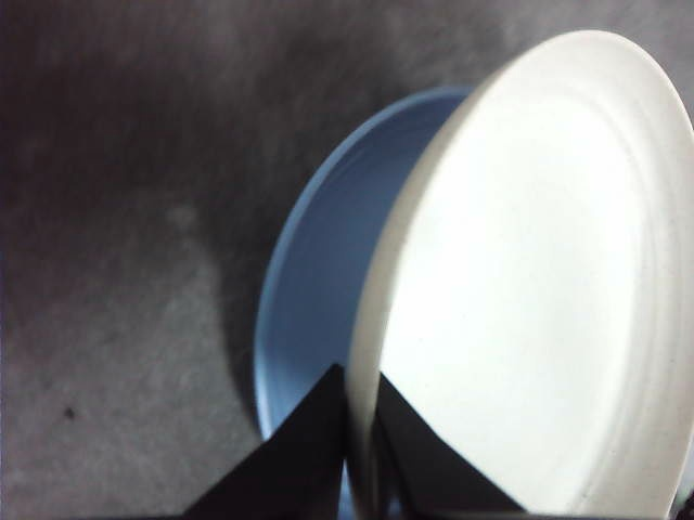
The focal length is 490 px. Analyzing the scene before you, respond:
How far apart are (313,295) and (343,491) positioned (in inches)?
2.67

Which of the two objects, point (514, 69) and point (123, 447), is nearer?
point (514, 69)

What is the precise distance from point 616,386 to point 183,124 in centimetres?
20.7

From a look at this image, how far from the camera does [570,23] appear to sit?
0.943ft

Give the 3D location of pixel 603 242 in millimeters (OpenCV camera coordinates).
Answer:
(103, -8, 205)

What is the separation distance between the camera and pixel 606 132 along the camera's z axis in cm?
18.5

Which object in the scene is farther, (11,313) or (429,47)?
(429,47)

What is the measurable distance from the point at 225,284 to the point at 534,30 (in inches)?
8.50

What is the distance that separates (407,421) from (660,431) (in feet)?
0.607

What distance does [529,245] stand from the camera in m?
0.172

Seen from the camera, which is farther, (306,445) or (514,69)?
(514,69)

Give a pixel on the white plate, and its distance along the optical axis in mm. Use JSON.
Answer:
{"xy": [542, 294], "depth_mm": 181}

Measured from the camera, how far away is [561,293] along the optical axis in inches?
7.43

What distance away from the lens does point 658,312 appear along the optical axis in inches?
8.92

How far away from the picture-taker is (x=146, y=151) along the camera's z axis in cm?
16.0

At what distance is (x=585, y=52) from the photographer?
147 mm

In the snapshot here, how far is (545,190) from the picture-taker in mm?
173

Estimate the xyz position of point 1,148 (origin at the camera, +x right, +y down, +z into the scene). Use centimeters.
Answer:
(-9.9, -3.1, 13.8)
